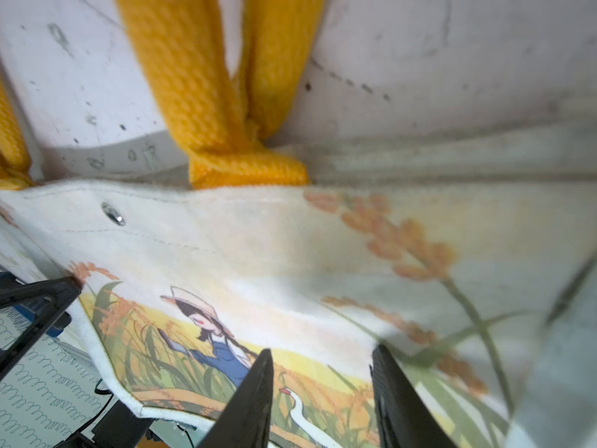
Is the yellow handle at 220,112 sitting left or right of the fingertips?
Answer:
Left.
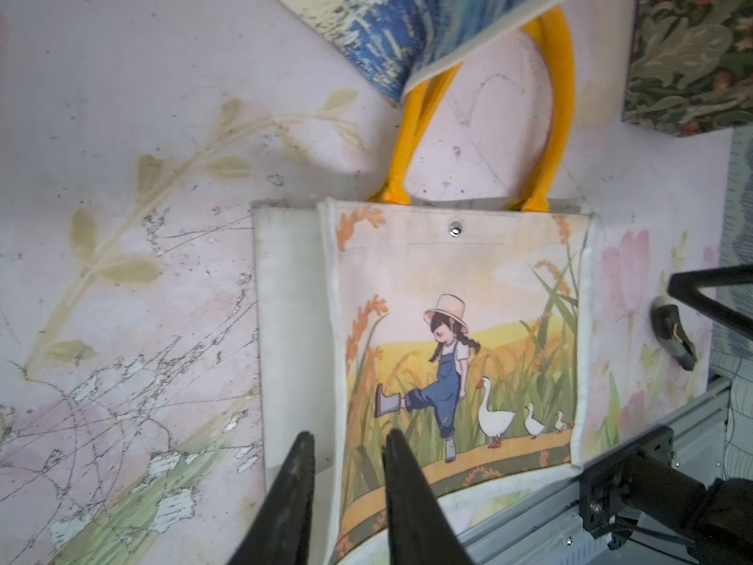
Is the yellow handle at 546,28 sitting left or right of the fingertips?
Answer:
Right.
